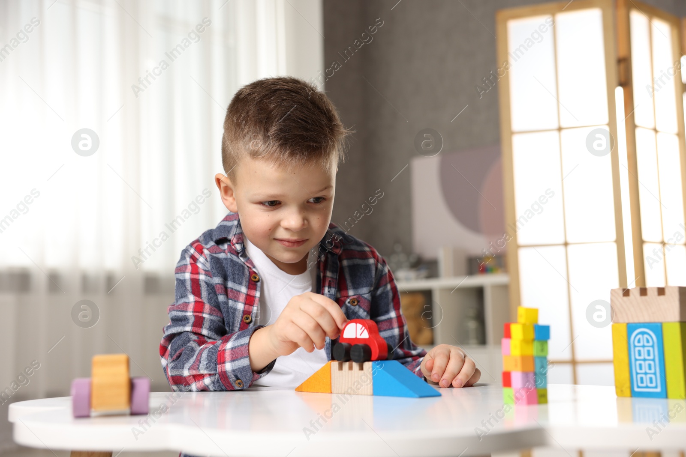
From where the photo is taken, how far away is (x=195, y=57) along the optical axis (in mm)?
2881

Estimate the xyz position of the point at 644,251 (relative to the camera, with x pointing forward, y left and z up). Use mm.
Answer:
(2758, -1346, -102)

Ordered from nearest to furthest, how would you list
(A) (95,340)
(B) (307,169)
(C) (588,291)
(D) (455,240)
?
(B) (307,169)
(A) (95,340)
(C) (588,291)
(D) (455,240)

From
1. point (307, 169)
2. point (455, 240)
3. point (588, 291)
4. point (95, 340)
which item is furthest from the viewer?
point (455, 240)

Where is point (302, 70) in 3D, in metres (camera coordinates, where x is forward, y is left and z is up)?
(3.26, 0.22, 0.84)

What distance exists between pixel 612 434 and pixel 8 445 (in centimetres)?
227

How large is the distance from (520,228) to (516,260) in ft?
0.54

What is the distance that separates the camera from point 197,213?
2.82 metres

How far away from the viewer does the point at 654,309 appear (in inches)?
25.7

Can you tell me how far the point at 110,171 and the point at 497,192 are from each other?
2082 millimetres

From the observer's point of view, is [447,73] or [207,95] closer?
[207,95]

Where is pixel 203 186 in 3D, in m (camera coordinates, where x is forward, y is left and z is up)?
(2.82, 0.64, 0.19)

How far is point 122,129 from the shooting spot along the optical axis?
2555 millimetres

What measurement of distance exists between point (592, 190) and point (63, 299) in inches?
91.9

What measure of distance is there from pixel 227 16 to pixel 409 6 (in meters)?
1.49

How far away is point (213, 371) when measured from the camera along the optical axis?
85cm

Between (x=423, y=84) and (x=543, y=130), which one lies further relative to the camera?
(x=423, y=84)

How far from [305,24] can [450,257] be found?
4.93 feet

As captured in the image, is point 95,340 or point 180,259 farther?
point 95,340

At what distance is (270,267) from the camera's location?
3.74 ft

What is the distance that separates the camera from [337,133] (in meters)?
1.12

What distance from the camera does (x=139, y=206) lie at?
2607mm

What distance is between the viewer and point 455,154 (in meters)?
3.71
